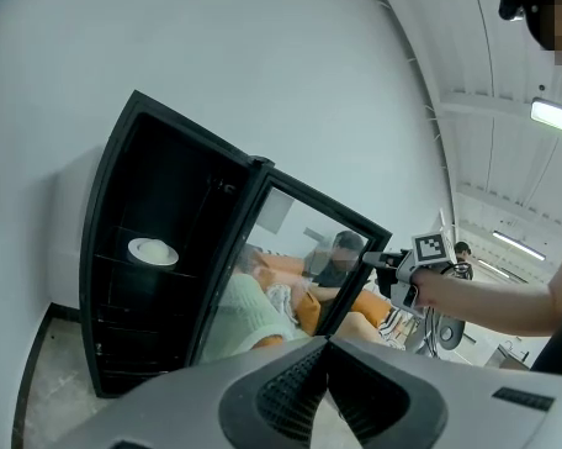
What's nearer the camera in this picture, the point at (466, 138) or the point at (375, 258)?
The point at (375, 258).

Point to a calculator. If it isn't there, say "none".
none

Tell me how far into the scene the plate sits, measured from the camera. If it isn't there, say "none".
49.5 cm.

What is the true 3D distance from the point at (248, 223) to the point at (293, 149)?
74.0 cm.

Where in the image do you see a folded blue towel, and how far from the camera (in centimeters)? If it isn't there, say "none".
none

